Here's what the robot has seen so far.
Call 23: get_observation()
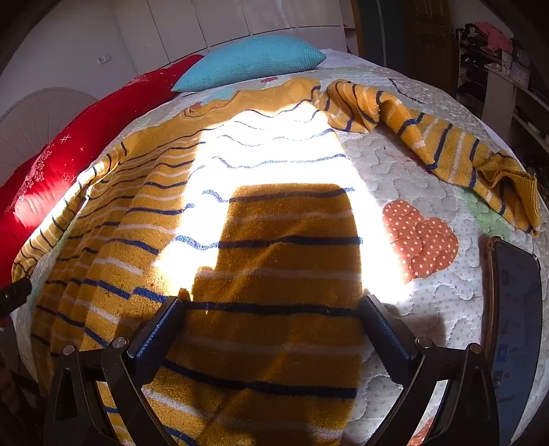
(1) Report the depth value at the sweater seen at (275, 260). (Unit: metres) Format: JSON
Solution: {"estimate_m": 0.118}
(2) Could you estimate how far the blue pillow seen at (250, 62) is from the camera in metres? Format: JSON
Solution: {"estimate_m": 0.413}
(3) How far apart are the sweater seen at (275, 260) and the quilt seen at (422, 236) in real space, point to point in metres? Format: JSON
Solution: {"estimate_m": 0.096}
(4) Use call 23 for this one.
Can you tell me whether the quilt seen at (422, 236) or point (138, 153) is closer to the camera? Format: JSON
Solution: {"estimate": "quilt seen at (422, 236)"}
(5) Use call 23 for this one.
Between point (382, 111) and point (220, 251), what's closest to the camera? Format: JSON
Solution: {"estimate": "point (220, 251)"}
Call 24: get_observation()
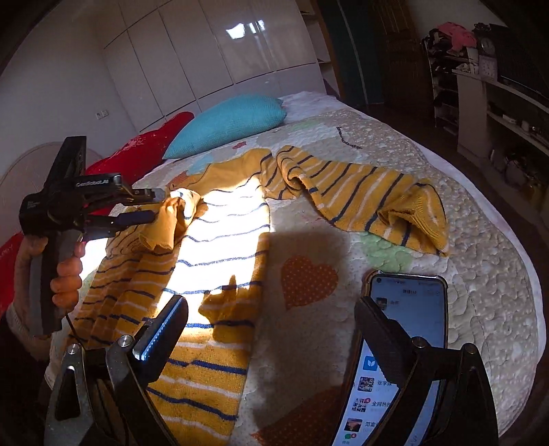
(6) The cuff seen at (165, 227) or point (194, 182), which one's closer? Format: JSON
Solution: {"estimate": "cuff seen at (165, 227)"}
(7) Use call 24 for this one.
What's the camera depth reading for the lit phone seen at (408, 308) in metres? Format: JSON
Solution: {"estimate_m": 0.133}
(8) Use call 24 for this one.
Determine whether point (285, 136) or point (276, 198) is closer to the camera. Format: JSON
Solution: {"estimate": "point (276, 198)"}
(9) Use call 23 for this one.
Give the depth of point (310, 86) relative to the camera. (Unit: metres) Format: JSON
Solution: {"estimate_m": 0.254}
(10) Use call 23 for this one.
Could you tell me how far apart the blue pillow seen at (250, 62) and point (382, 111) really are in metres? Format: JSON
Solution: {"estimate_m": 0.444}
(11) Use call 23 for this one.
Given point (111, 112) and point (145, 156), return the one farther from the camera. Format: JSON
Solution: {"estimate": "point (111, 112)"}
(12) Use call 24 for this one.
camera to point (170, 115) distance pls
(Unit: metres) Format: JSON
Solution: {"estimate_m": 1.847}
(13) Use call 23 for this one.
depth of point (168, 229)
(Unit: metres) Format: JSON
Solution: {"estimate_m": 0.156}
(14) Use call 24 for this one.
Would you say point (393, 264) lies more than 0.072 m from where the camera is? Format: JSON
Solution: {"estimate": true}
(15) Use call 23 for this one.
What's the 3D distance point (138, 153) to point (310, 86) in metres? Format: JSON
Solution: {"estimate_m": 0.311}
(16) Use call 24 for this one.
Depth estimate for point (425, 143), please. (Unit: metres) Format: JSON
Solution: {"estimate_m": 1.313}
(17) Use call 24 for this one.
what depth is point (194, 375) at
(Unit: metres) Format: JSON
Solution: {"estimate_m": 0.148}
